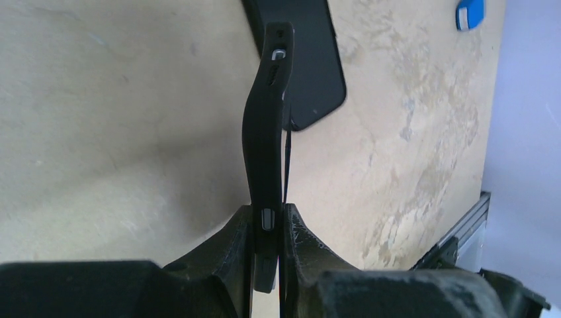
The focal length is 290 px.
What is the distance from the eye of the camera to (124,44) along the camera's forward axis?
159 millimetres

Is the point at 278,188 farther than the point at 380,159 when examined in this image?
No

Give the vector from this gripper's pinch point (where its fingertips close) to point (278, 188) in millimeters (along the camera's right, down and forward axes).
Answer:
(5, -15, -43)

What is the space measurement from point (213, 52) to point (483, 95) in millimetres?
569

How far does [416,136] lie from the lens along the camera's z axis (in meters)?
0.401

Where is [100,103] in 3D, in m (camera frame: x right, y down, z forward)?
(-0.103, -0.032, 0.157)

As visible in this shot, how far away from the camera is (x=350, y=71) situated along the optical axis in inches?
11.21

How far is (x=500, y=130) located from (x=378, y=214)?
0.446 m

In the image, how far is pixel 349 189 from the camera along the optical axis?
0.324 meters

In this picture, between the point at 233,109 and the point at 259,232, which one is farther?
the point at 233,109

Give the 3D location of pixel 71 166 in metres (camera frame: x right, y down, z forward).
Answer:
(-0.117, 0.003, 0.154)

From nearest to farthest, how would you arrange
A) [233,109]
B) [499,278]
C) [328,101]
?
1. [233,109]
2. [328,101]
3. [499,278]

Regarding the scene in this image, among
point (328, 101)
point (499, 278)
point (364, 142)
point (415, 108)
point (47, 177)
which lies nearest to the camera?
point (47, 177)

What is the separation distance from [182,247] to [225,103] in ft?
0.356

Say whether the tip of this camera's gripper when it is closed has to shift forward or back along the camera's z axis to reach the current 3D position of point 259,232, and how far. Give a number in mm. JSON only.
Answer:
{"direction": "back", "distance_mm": 33}

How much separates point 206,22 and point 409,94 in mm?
282

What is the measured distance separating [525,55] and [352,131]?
1.632 ft

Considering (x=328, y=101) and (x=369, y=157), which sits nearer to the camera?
(x=328, y=101)

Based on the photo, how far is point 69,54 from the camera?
14.4 centimetres

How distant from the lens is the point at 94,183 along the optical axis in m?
0.163

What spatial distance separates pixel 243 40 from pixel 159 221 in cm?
13.9

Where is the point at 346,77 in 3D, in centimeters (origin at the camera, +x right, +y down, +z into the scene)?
(6.2, -8.4, 28.3)

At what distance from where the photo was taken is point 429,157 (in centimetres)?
44.3

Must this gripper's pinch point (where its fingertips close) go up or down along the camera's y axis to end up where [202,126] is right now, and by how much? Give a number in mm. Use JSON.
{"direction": "up", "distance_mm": 50}

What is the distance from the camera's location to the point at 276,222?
11.4cm

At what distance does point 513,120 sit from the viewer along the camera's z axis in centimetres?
59.5

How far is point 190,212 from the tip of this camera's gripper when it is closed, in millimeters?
83
